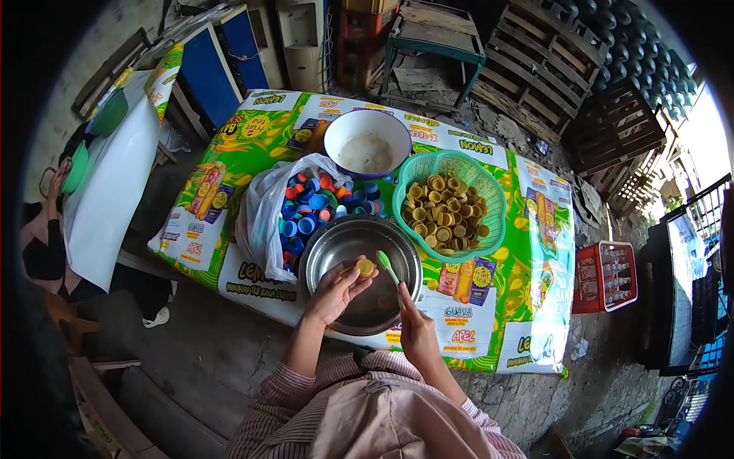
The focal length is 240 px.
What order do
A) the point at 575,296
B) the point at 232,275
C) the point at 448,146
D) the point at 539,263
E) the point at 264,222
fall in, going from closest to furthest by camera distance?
the point at 264,222 < the point at 232,275 < the point at 539,263 < the point at 448,146 < the point at 575,296

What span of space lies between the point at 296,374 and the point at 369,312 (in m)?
0.197

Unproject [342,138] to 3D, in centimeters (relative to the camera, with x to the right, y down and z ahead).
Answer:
(-9.8, -26.9, 56.6)

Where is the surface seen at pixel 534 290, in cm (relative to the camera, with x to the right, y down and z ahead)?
(41.0, 12.9, 51.7)

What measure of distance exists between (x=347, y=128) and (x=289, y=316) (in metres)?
0.485

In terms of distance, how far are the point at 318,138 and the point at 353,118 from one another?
112mm

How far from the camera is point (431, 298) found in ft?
1.666

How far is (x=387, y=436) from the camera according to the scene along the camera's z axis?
0.175 meters

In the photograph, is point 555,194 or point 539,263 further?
point 555,194

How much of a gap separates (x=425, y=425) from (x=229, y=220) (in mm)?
595

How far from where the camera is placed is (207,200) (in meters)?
0.520

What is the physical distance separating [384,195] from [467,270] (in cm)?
26.6

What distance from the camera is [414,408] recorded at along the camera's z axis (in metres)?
0.216

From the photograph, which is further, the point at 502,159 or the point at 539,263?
the point at 502,159

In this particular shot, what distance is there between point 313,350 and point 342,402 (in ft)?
0.451

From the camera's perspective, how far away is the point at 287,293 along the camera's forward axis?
0.477 m

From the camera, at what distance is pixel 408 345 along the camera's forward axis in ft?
1.121

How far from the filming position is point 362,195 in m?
0.544

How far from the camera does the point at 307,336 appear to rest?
324 millimetres

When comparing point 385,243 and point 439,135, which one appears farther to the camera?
point 439,135

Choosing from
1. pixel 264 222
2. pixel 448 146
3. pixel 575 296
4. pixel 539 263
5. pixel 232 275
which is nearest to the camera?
pixel 264 222

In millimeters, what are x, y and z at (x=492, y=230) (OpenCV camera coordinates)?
(259, -25, 496)

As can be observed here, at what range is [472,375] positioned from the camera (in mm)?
1161
